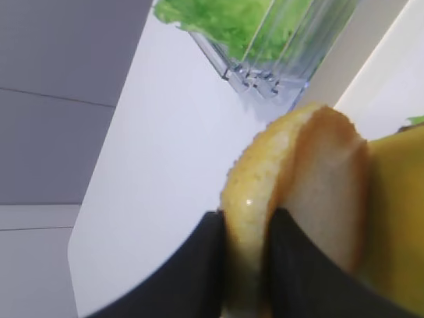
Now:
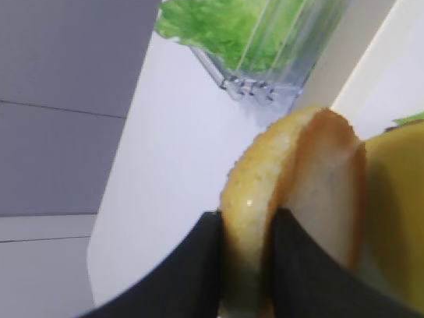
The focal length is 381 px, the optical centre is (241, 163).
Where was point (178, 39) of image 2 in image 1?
[178, 24]
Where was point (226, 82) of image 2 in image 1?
[229, 72]
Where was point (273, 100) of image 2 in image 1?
[277, 93]
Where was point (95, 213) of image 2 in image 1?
[79, 203]
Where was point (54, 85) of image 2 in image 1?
[39, 69]
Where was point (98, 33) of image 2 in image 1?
[88, 18]
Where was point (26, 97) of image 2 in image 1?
[9, 81]
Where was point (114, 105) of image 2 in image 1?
[102, 93]
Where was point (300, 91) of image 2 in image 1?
[306, 84]
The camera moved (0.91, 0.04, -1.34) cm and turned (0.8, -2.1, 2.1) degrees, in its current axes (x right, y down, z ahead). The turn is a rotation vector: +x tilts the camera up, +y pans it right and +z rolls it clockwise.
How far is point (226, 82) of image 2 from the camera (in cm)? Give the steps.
Same point in image 1: (229, 72)
Lens distortion: small
With the camera's turn undone = (229, 72) rotated by (-0.8, 2.1, -2.1) degrees = (240, 78)
Parallax in x = 240 - 226 = 14 px
Pixels from centre = 240 - 241 = -1 px
Depth = (focal length * move right - pixels from centre * move ahead) / parallax = (381 * 0.91 - (-1) * (-1.34)) / 14 = (346.71 - 1.34) / 14 = 345.37 / 14 = 24.7 cm
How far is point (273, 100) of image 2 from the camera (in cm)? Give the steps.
Same point in image 1: (277, 93)
Lens distortion: small
With the camera's turn undone = (277, 93) rotated by (-0.8, 2.1, -2.1) degrees = (289, 97)
Parallax in x = 289 - 273 = 16 px
Pixels from centre = 289 - 241 = 48 px
Depth = (focal length * move right - pixels from centre * move ahead) / parallax = (381 * 0.91 - 48 * (-1.34)) / 16 = (346.71 - (-64.32)) / 16 = 411.03 / 16 = 25.7 cm
